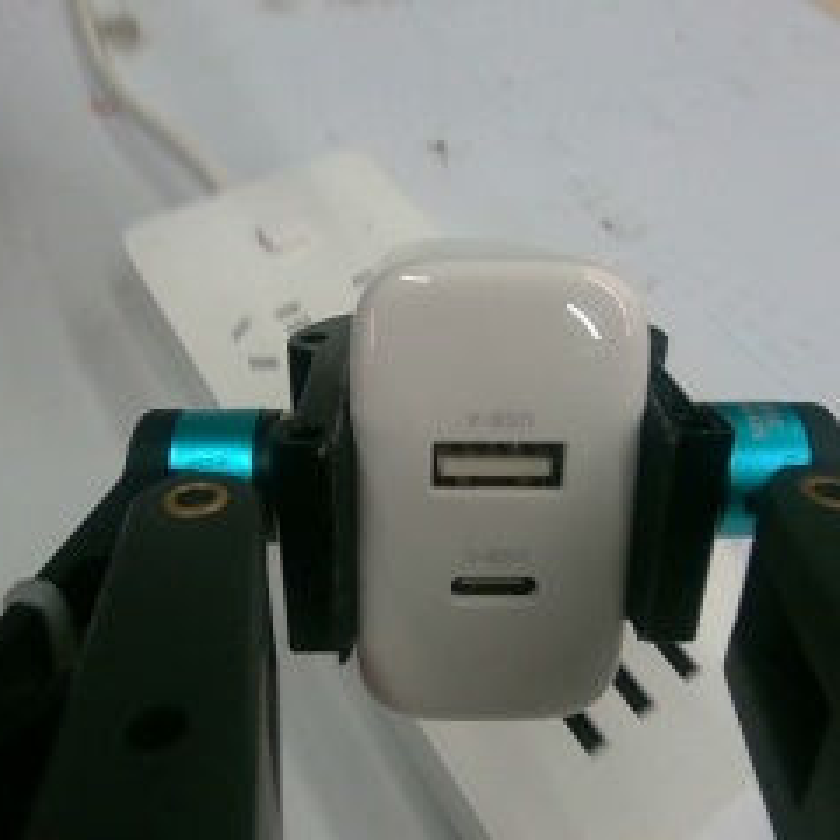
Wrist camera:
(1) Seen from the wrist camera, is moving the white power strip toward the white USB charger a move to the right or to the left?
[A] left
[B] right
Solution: [B] right
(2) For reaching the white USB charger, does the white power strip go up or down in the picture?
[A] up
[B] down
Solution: [B] down
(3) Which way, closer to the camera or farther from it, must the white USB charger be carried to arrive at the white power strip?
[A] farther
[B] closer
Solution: [A] farther
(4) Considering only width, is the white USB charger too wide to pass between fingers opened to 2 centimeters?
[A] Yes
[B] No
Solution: [A] Yes
